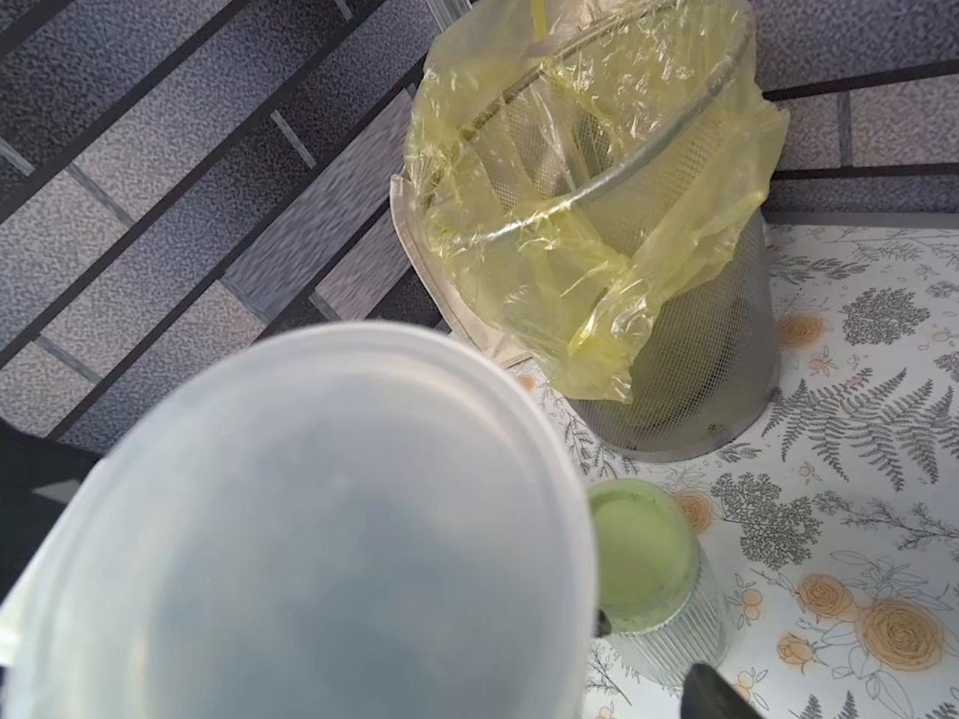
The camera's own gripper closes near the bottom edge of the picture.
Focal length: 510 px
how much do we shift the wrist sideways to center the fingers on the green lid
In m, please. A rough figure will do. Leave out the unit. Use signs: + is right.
0.10

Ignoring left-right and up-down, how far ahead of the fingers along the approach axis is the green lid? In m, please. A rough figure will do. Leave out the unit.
0.16

